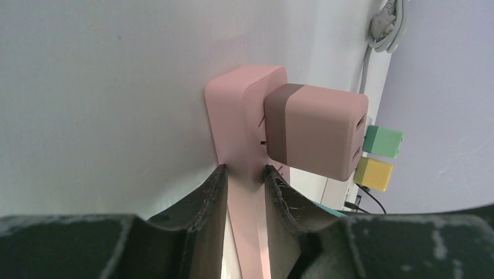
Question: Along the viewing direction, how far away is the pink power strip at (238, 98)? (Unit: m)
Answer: 0.116 m.

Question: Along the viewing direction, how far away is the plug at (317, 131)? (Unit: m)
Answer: 0.117 m.

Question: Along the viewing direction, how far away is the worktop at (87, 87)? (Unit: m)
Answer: 0.085 m.

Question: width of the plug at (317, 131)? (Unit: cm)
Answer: 5.0 cm.

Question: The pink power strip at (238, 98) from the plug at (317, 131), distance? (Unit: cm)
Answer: 4.0 cm.

